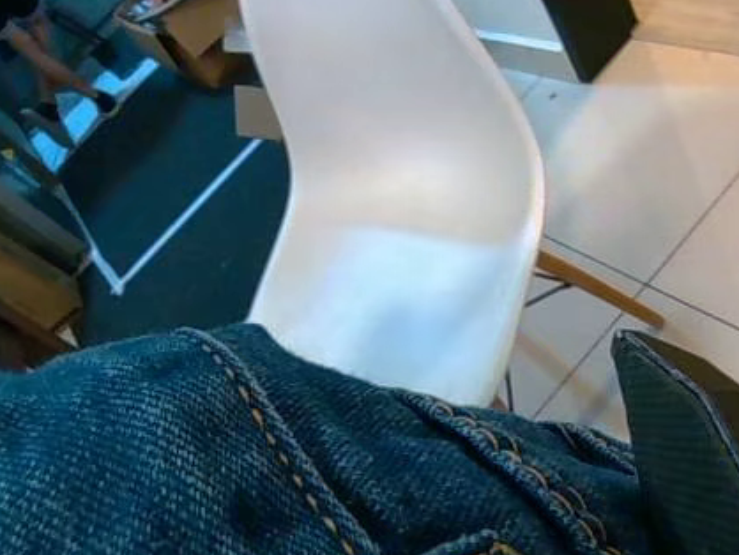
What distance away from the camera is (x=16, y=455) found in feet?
0.273

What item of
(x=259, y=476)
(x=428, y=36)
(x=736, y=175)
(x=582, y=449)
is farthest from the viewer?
(x=736, y=175)

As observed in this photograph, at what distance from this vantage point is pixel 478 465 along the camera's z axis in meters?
0.092

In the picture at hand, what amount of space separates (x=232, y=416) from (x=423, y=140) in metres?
0.820

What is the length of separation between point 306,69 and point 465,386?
0.443 m

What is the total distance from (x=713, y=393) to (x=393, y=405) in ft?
0.134

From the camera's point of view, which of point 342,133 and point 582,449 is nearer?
point 582,449

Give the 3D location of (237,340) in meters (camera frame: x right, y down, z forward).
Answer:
(-0.017, 0.008, 0.094)

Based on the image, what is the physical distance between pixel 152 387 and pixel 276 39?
0.878 meters

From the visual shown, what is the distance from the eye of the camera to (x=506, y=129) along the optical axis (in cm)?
80.4

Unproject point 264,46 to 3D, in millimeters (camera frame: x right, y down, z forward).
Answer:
(-134, -295, 909)

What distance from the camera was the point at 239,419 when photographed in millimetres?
83

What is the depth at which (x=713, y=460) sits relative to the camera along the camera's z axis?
0.255 ft

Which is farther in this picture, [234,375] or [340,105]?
[340,105]

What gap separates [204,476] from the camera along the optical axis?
0.081m

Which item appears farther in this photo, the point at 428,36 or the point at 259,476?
the point at 428,36

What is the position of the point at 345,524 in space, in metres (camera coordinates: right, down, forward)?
(-0.003, 0.026, 0.078)

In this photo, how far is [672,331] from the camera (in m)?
1.074

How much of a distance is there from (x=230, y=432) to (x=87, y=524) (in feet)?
0.059

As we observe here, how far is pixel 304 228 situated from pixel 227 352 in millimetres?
912

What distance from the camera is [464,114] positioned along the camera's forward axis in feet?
2.706

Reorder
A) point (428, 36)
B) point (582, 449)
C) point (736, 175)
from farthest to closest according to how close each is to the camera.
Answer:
point (736, 175), point (428, 36), point (582, 449)

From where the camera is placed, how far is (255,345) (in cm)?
9.5
